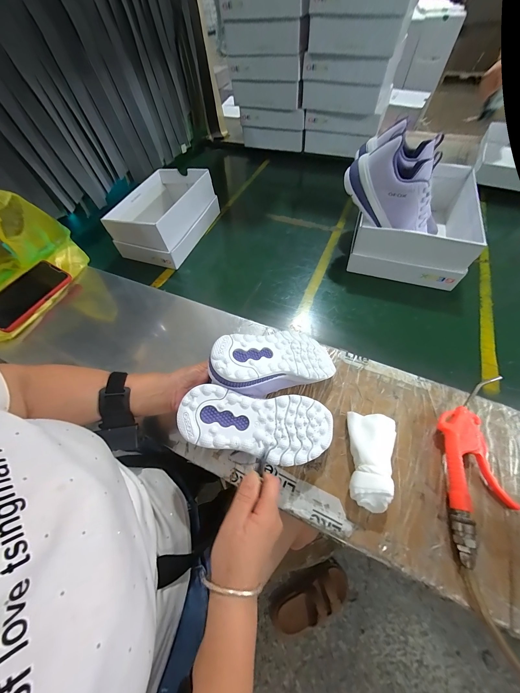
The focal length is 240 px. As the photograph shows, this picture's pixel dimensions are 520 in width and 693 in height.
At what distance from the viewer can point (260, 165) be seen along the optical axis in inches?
35.91

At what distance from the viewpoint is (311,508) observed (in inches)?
12.76

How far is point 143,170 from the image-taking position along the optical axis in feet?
2.556

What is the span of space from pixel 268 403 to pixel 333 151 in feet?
3.074

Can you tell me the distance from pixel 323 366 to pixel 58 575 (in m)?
0.335

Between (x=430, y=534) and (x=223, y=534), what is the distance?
0.260 meters

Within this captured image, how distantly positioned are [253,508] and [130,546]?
11.6cm

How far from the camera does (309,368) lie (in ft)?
1.170

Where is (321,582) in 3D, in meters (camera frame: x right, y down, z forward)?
(0.194, 0.750, 0.774)

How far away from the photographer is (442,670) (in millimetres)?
722

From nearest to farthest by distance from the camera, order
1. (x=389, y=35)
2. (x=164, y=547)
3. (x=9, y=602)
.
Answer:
(x=9, y=602) < (x=164, y=547) < (x=389, y=35)

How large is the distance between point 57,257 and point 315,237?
646 millimetres

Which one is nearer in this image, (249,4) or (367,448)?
(367,448)

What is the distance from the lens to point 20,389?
26.8cm

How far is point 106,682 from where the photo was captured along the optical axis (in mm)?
149

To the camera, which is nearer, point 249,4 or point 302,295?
point 302,295

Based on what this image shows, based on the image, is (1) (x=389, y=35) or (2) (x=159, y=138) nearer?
(1) (x=389, y=35)

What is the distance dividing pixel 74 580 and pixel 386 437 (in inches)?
13.56

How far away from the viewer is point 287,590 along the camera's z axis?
80.6 cm

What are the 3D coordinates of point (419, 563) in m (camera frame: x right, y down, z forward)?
(0.190, 0.259, 0.290)

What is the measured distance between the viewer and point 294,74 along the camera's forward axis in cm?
71.1

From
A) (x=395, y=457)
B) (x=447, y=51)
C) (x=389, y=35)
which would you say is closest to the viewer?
(x=395, y=457)

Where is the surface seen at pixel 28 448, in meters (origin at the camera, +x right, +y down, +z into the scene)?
(-0.171, 0.075, 0.180)
